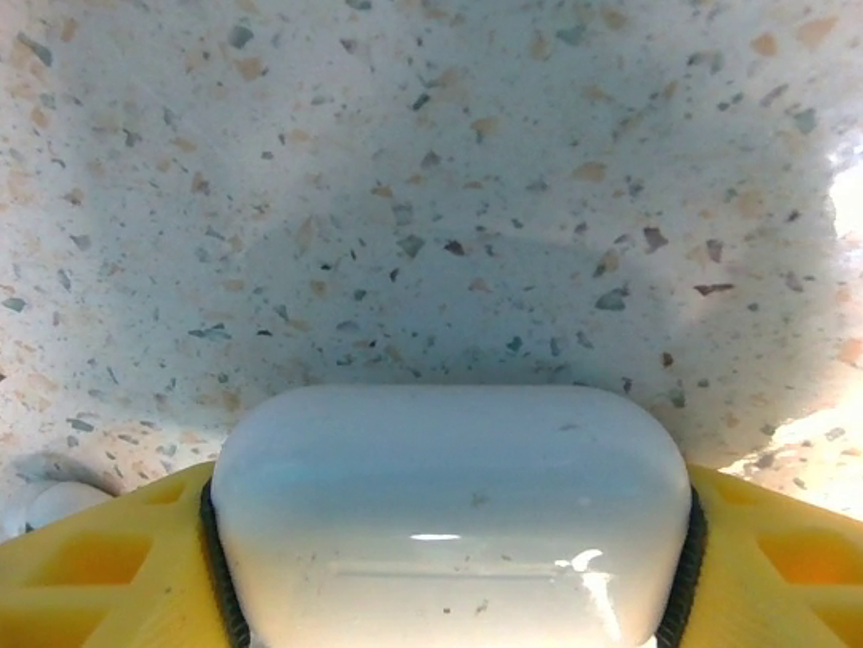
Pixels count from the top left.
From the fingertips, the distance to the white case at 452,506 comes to 2 centimetres.
